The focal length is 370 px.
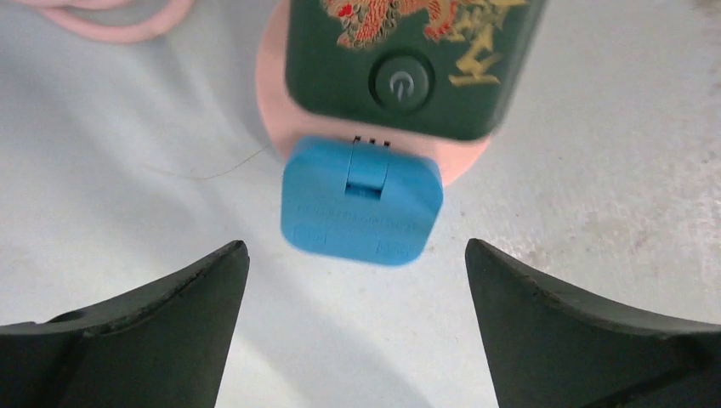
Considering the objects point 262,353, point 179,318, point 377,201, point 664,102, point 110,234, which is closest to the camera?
point 179,318

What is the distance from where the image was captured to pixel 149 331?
0.079 metres

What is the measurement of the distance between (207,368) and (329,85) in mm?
90

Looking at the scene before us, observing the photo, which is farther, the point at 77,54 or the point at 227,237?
the point at 227,237

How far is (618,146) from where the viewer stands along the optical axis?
0.187m

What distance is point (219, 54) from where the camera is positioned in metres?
0.166

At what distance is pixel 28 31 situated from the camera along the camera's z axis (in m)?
0.162

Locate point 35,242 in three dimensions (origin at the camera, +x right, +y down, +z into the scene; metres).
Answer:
(-0.199, 0.023, 0.219)

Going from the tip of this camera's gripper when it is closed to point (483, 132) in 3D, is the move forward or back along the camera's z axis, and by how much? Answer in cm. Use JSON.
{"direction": "back", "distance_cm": 5.3}

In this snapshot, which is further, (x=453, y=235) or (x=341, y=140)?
(x=453, y=235)

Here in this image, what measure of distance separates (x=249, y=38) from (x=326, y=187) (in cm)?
7.8

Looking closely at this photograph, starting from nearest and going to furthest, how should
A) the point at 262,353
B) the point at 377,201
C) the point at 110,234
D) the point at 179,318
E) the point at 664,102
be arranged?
the point at 179,318
the point at 377,201
the point at 664,102
the point at 110,234
the point at 262,353

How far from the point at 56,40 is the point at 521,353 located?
0.733ft

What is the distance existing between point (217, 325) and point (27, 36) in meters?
0.161

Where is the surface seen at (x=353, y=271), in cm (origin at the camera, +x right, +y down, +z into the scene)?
(-0.6, 4.2, 22.9)

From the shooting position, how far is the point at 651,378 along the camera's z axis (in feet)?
0.186

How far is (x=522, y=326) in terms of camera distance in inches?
3.83

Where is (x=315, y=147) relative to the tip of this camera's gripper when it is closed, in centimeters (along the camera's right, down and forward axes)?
(-1.6, -4.0, -0.6)

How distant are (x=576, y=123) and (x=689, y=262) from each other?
0.425 feet

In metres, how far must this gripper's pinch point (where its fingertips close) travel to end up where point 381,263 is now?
0.025

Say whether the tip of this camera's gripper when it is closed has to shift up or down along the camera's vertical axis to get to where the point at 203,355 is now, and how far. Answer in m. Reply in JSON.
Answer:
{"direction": "down", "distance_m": 0.027}

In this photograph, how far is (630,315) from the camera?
0.243 feet

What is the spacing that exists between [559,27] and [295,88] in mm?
133

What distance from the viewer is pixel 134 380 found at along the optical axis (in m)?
0.074

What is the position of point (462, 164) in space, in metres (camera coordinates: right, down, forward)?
(0.044, -0.018, 0.160)

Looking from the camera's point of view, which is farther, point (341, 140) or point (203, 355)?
point (341, 140)

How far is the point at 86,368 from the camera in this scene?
0.061m
